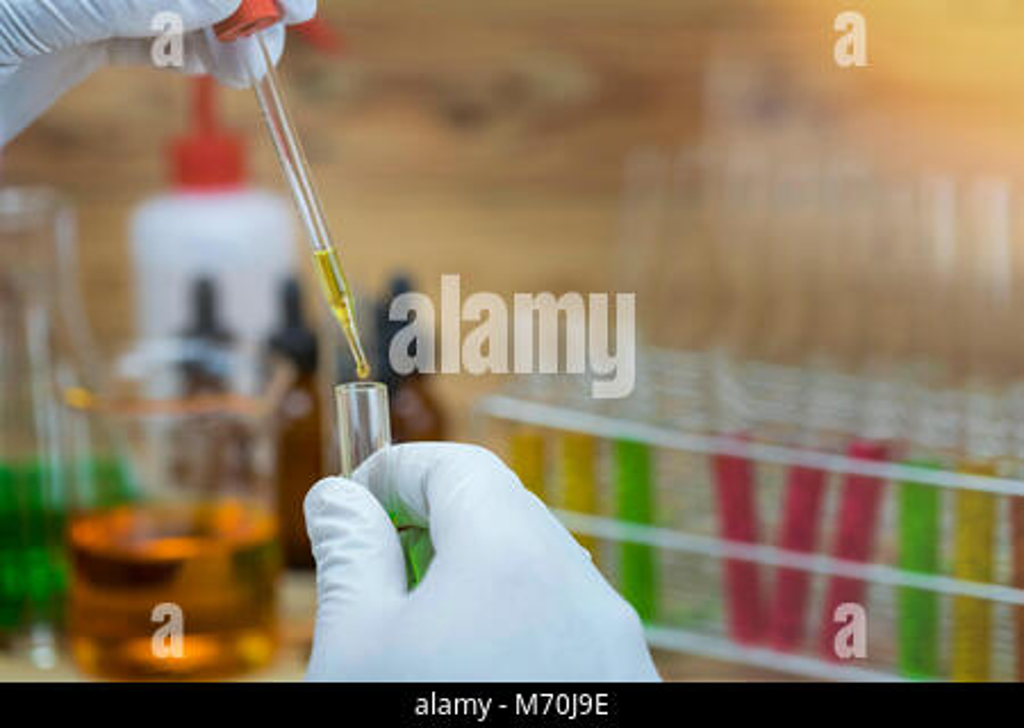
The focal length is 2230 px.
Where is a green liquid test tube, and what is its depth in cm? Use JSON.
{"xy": [920, 563], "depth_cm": 76.6}
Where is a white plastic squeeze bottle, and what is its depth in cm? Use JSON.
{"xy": [212, 235], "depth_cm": 104.4}
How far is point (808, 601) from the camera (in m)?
0.80
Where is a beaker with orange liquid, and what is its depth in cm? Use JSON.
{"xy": [180, 519], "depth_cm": 83.6}
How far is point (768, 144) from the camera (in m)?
1.25
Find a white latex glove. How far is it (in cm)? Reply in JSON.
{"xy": [469, 581], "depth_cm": 60.5}
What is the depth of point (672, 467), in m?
0.90
